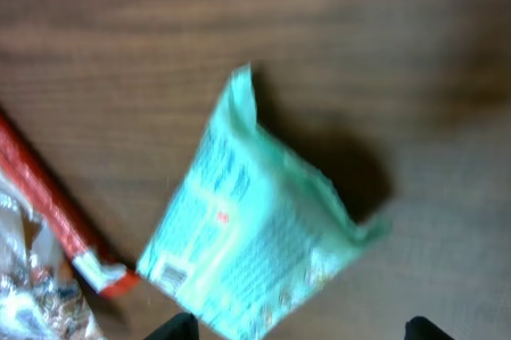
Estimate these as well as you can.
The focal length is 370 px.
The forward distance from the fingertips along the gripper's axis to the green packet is 48 mm.
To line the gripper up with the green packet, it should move 18 mm to the left and 1 mm up.
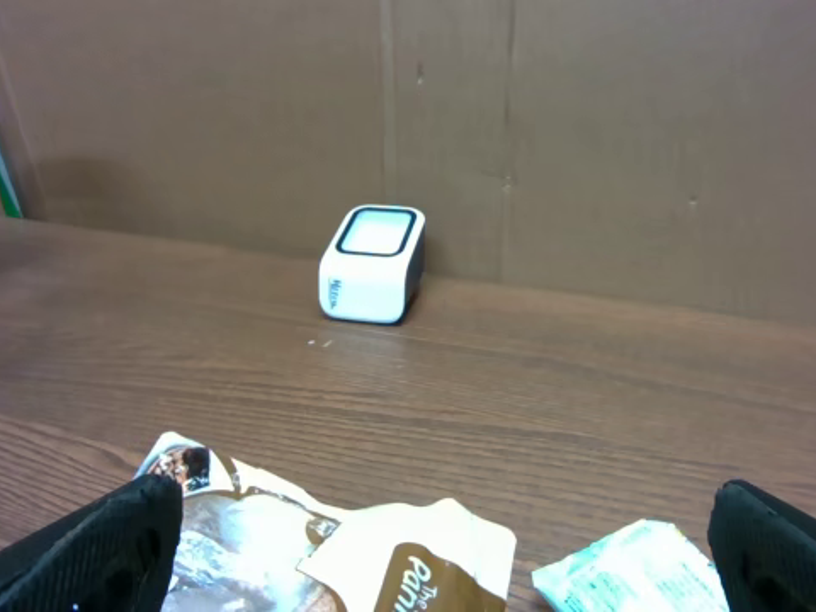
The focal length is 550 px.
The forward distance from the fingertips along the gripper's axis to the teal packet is 115 mm.
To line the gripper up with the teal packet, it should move 92 mm to the right and 154 mm down.
